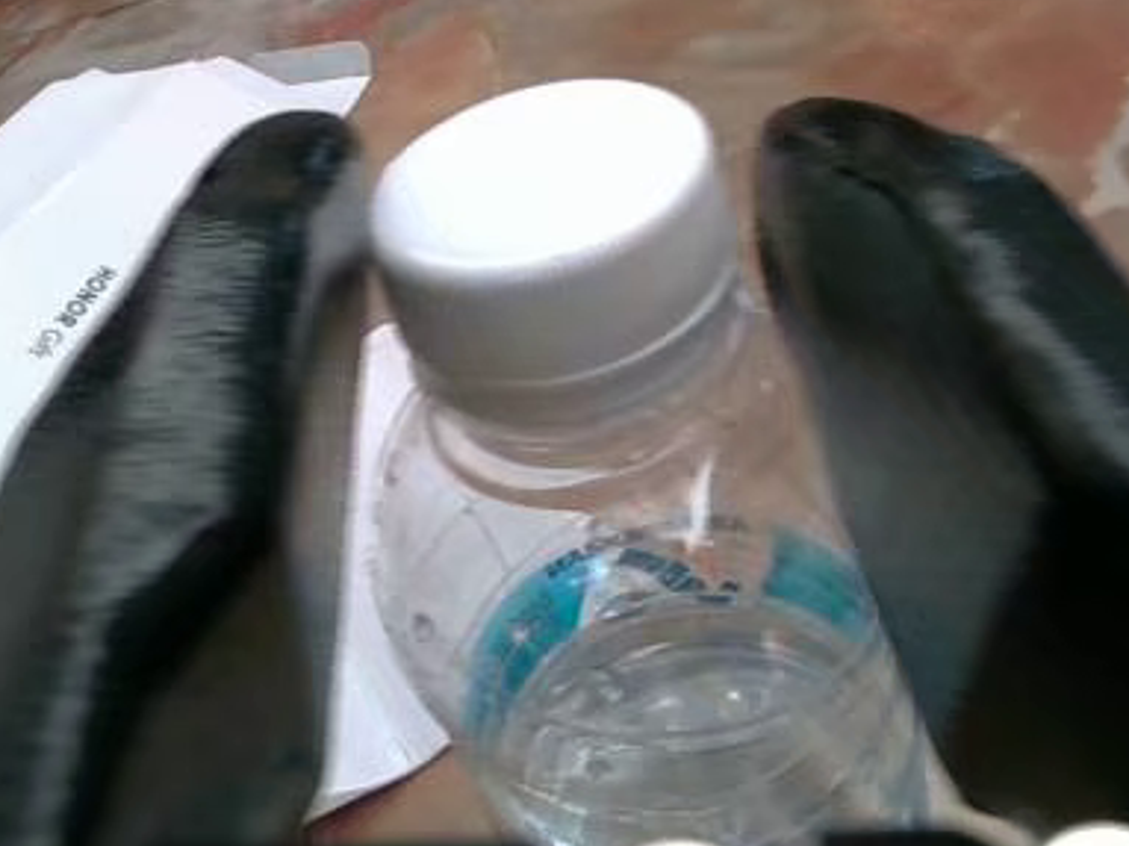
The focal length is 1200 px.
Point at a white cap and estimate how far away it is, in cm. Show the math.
Location: (555, 228)
Endpoints: (389, 296), (729, 211)
Size in the image = sqrt((729 - 389)**2 + (296 - 211)**2) = 350 px
Actual size ~ 2.5 cm
Distance from the camera = focal length * actual size / size in the image = 1200 * 2.5 / 350 = 8.6 cm
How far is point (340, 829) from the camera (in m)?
0.20
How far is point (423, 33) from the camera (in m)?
0.50
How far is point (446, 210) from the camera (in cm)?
8.6
